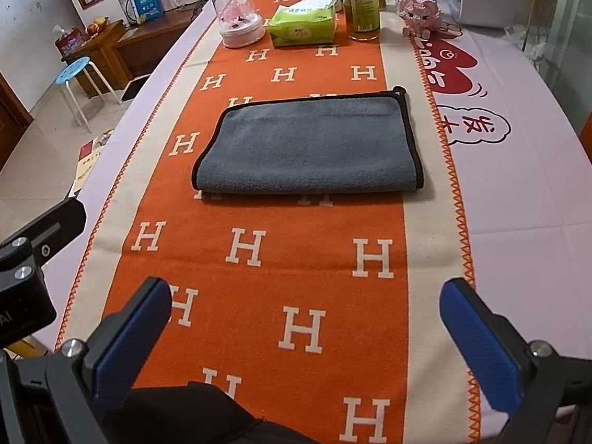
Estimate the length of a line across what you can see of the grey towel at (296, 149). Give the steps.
Actual size ≈ 29.9 cm
Edges: (196, 161), (413, 137)
Apparent size = √((413 - 196)² + (161 - 137)²) = 218 px
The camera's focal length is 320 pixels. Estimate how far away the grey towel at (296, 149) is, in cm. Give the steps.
Distance = focal length × actual size / apparent size = 320 × 29.9 / 218 = 43.9 cm
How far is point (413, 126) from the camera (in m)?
0.448
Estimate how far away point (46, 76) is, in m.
2.619
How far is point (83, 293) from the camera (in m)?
0.361
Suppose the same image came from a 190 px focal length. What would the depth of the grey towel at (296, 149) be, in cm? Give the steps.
Distance = focal length × actual size / apparent size = 190 × 29.9 / 218 = 26.1 cm
